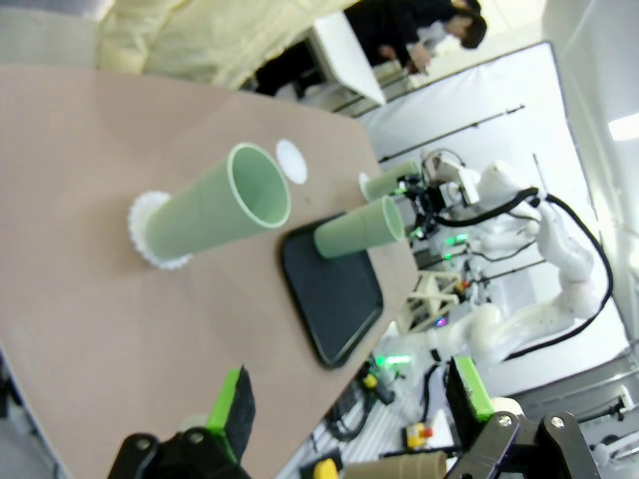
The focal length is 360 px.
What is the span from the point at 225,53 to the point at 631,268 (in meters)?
4.277

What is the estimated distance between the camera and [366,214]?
0.641m

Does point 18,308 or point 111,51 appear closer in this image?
point 18,308

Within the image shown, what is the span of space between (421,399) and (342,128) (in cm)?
106.2

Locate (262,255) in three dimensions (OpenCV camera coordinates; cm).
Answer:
(-9.0, 1.7, 56.7)

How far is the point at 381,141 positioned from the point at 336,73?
2.065m

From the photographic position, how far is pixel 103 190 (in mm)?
358

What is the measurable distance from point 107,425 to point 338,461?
66.1cm

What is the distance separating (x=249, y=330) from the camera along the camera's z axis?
0.495m

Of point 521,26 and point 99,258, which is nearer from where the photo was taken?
point 99,258

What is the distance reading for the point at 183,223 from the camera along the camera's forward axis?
0.353 m

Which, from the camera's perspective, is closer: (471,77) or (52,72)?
(52,72)

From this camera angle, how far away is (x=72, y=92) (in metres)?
0.339

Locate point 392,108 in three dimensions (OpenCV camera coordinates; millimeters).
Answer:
(659, -1231, 3073)

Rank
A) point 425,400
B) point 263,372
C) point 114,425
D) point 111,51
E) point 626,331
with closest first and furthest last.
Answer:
1. point 114,425
2. point 263,372
3. point 111,51
4. point 425,400
5. point 626,331

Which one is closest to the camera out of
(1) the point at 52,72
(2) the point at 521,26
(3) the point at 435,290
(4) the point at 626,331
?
(1) the point at 52,72

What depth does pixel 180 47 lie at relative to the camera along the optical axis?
24.81 inches

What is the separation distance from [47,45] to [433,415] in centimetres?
217.2

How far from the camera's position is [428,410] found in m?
1.337

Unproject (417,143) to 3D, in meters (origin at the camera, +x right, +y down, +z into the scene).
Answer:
(0.873, -0.907, 3.073)

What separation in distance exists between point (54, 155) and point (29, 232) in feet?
0.305

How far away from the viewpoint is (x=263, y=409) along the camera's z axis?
46.5cm

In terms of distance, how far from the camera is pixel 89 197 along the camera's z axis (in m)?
0.339
